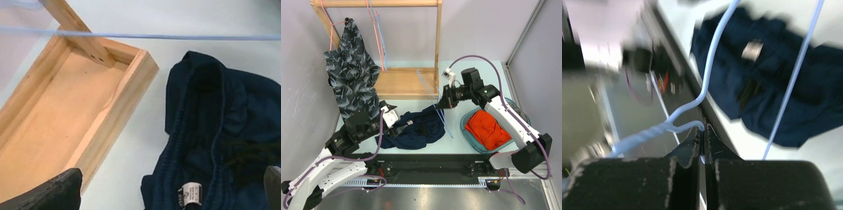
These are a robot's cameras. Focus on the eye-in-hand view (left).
- Question for the scene: gripper goes 10 cm ahead in its facing direction — is the shorts at pixel 238,184 still beyond it? Reply YES or NO.
- YES
- From the wrist camera, does the shorts at pixel 238,184 show up left or right of the gripper?
- From the hand's current position, the shorts at pixel 238,184 is to the right.
